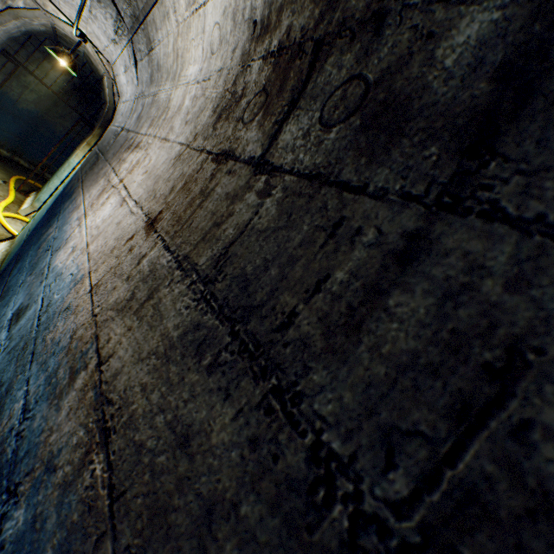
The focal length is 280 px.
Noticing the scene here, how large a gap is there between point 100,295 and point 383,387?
0.97 meters

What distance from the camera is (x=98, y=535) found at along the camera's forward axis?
1.44 ft

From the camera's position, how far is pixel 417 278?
0.34 m

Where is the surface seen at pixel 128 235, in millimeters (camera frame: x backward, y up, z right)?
(-1098, 163, -588)

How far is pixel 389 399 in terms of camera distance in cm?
30

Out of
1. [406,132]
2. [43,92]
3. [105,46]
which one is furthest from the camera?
[43,92]

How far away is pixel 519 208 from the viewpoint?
0.30m

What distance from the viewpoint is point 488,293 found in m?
0.29

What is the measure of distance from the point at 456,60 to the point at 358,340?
1.46ft

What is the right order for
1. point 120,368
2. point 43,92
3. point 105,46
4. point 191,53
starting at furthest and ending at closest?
point 43,92 → point 105,46 → point 191,53 → point 120,368

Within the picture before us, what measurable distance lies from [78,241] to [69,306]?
64 centimetres

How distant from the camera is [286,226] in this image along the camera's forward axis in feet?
1.78

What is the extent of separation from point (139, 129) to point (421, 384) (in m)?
2.57

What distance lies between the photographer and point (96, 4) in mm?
2814

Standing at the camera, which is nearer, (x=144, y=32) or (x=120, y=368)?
(x=120, y=368)

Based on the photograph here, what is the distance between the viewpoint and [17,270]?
7.55 feet

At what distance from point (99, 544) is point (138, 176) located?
1528mm

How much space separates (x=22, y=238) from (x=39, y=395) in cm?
361

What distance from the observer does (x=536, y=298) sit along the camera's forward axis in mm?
265

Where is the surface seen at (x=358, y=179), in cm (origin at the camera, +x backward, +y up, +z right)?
(-47, 17, 14)

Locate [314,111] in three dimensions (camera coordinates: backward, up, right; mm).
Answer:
(-632, 378, 86)

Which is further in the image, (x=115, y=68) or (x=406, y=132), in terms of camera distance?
(x=115, y=68)

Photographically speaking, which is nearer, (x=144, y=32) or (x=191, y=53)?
(x=191, y=53)
